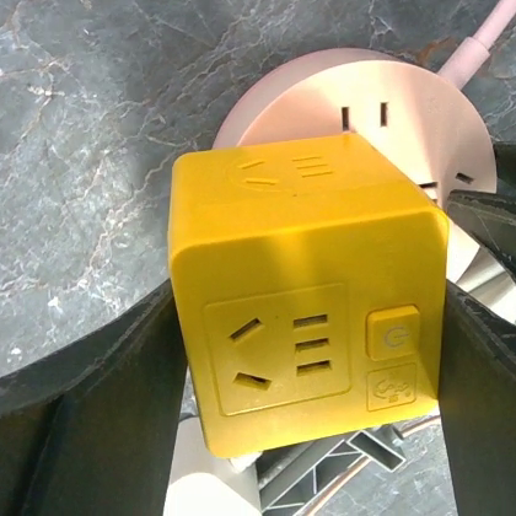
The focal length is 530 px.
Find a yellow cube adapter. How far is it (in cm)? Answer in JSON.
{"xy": [307, 232], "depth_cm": 10.7}
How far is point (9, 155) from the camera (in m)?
0.175
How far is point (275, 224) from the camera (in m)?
0.108
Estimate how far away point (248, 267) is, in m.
0.107
